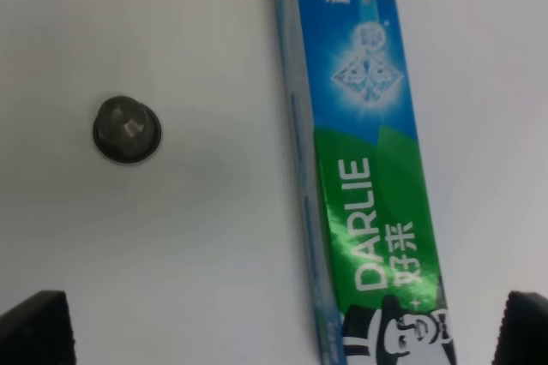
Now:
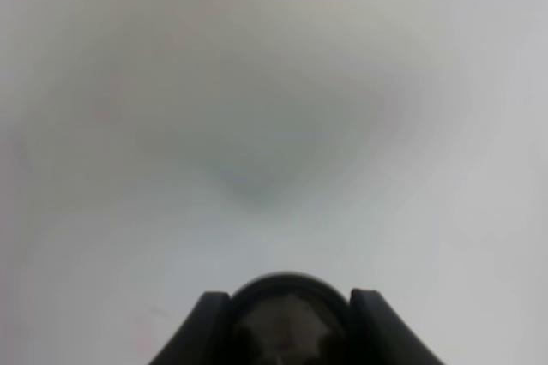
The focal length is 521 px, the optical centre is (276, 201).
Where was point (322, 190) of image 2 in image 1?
[72, 22]
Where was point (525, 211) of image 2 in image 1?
[216, 13]
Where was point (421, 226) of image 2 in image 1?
[150, 34]
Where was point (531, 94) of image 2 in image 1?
out of view
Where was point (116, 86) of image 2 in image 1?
out of view
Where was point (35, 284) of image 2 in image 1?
out of view
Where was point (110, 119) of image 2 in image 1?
out of view
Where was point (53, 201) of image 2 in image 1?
out of view
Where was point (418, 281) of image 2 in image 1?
[158, 71]
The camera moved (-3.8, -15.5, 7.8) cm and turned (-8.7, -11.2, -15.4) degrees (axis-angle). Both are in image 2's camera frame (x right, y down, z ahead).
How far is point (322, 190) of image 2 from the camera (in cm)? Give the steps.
Match in image 1: (72, 22)
Lens distortion: small
Without the rotation = (72, 22) rotated by (8.7, 11.2, 15.4) degrees = (237, -97)
Disparity in y = -97 - 190 = -287 px
Pixels from centre = -97 - 201 = -298 px
Depth = (focal length * move down - pixels from centre * move ahead) / disparity = (521 * (-15.5) - (-298) * 7.8) / (-287) = (-8075.5 - (-2324.4)) / (-287) = -5751.1 / (-287) = 20.0 cm
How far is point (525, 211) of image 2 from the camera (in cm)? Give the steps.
Match in image 1: (216, 13)
Lens distortion: small
Without the rotation = (216, 13) rotated by (8.7, 11.2, 15.4) degrees = (384, -79)
Disparity in y = -79 - 211 = -290 px
Pixels from centre = -79 - 201 = -280 px
Depth = (focal length * move down - pixels from centre * move ahead) / disparity = (521 * (-15.5) - (-280) * 7.8) / (-290) = (-8075.5 - (-2184)) / (-290) = -5891.5 / (-290) = 20.3 cm
